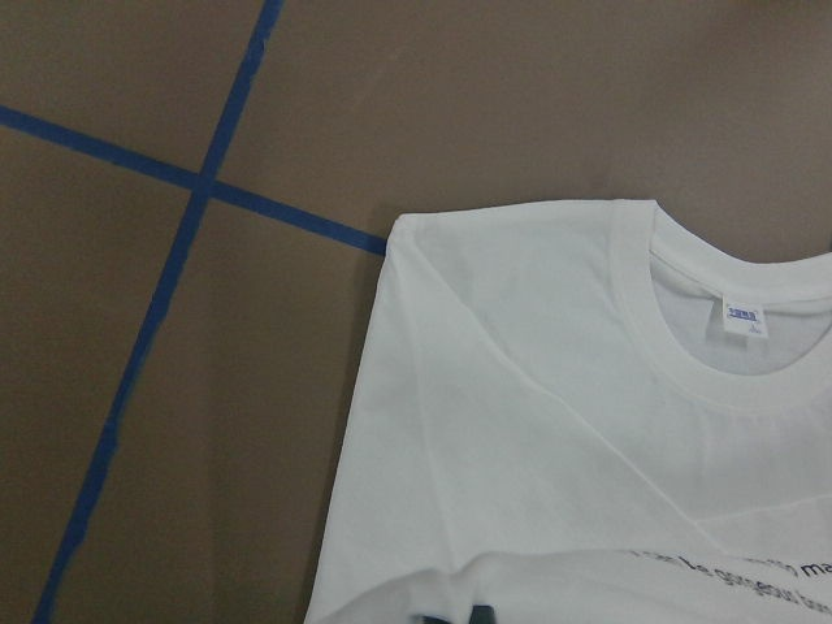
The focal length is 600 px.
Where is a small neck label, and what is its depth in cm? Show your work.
Position in the image: (744, 319)
Opposite edges: (742, 334), (748, 304)
Size in pixels = √((748 − 742)² + (334 − 304)²) = 31 px
Real size ≈ 2.0 cm
Distance from the camera = focal length × real size / size in pixels = 600 × 2.0 / 31 = 38.7 cm
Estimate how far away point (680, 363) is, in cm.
37.4
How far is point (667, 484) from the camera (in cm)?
36.3
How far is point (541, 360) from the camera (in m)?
0.358
